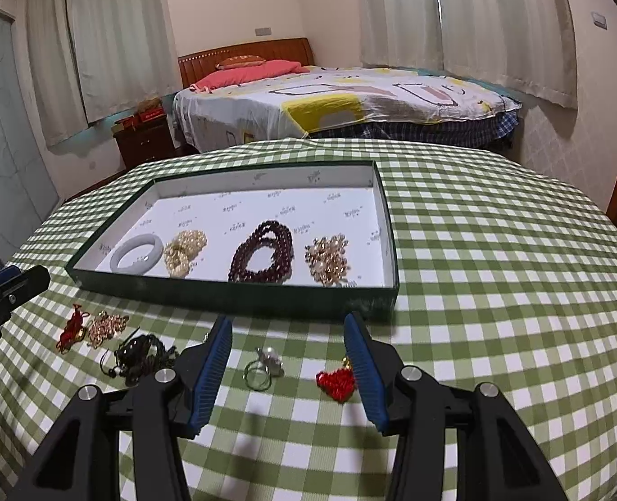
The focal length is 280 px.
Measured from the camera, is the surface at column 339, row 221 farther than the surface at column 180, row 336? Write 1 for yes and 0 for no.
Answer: 1
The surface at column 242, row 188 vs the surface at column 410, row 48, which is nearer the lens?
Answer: surface at column 242, row 188
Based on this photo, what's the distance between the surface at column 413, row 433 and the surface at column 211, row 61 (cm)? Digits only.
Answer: 275.9
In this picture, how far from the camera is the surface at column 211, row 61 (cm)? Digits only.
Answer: 197.2
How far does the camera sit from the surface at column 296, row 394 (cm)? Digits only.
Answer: 15.0
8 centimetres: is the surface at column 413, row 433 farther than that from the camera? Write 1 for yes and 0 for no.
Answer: 0
